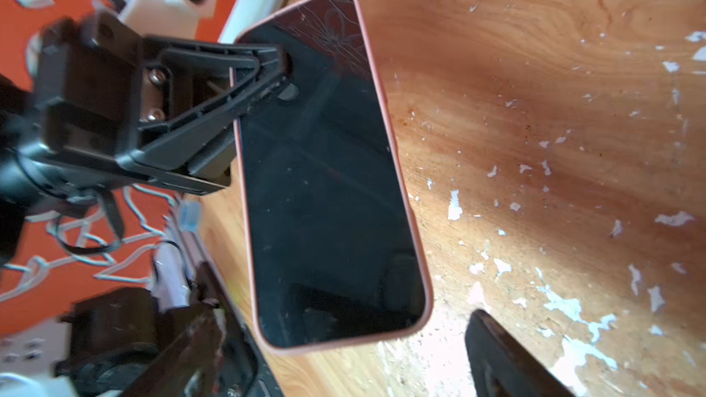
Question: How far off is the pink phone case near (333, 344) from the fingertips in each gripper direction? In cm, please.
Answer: 0.5 cm to the left, 1.0 cm down, 0.1 cm forward

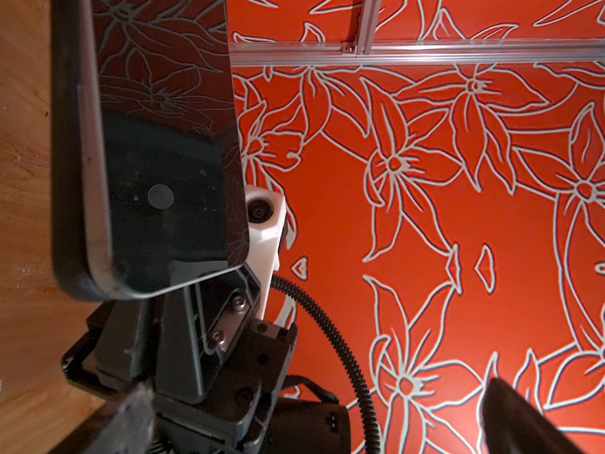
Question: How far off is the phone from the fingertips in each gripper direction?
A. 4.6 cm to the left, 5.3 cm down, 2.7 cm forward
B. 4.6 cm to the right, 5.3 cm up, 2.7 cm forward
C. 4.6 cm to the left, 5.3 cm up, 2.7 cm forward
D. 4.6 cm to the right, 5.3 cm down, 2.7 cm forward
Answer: C

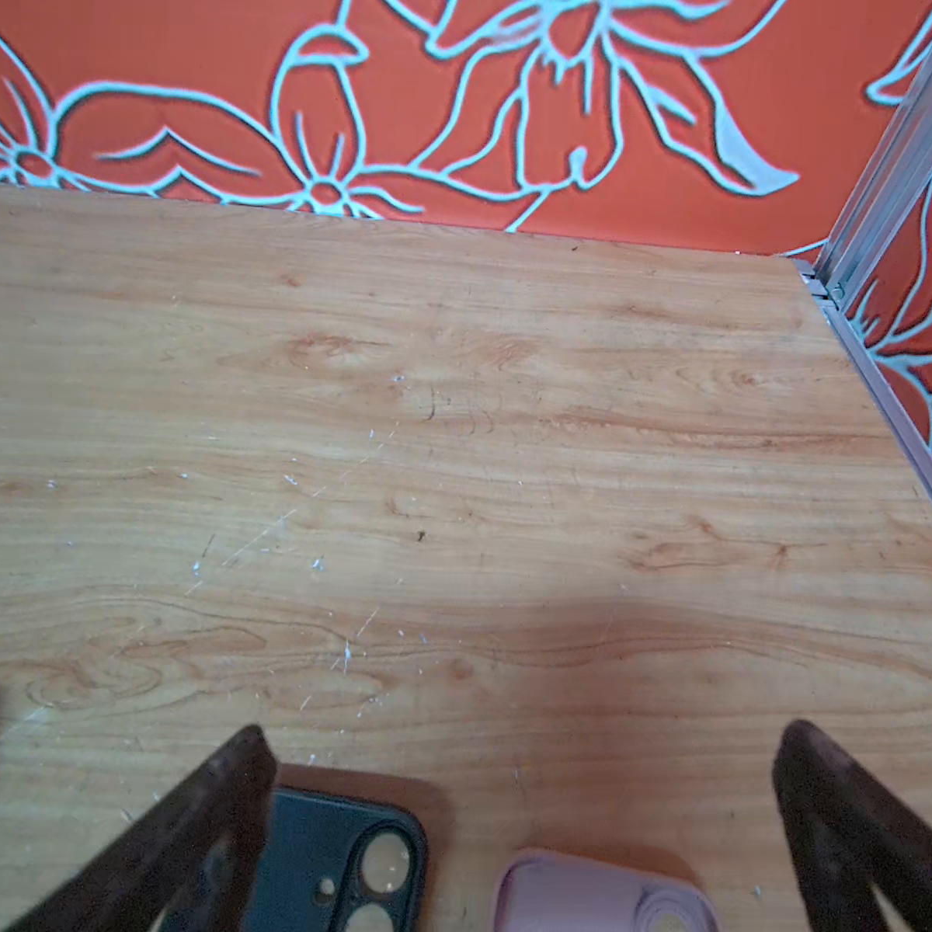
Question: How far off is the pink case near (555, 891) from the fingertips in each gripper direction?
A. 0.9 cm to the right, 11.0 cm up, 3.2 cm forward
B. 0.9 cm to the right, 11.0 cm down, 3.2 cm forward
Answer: B

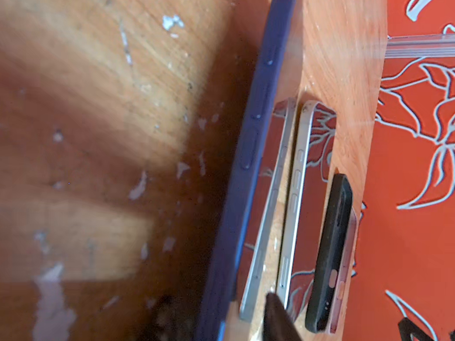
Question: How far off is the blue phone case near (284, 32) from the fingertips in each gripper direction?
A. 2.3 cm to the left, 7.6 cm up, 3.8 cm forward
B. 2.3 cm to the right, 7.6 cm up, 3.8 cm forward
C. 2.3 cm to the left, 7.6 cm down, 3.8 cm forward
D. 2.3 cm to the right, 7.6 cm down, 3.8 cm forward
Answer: B

